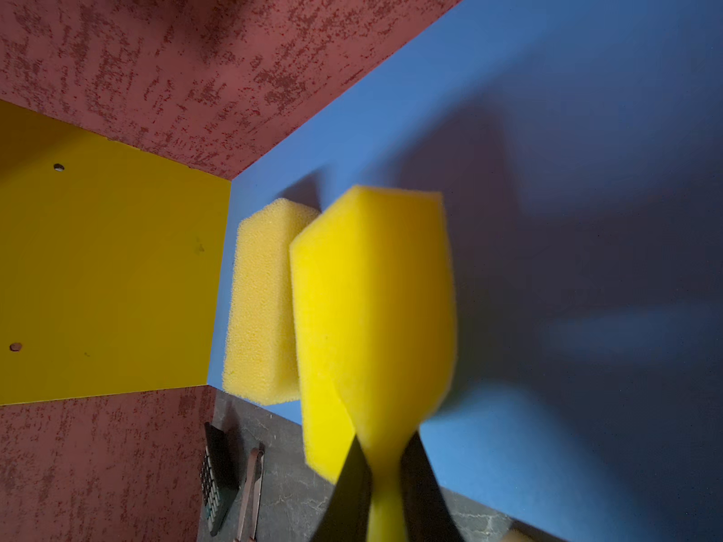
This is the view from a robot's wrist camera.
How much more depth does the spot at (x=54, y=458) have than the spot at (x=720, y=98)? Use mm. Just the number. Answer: 478
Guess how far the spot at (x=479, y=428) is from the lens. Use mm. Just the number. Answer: 107
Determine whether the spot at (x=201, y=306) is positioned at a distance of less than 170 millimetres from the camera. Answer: no
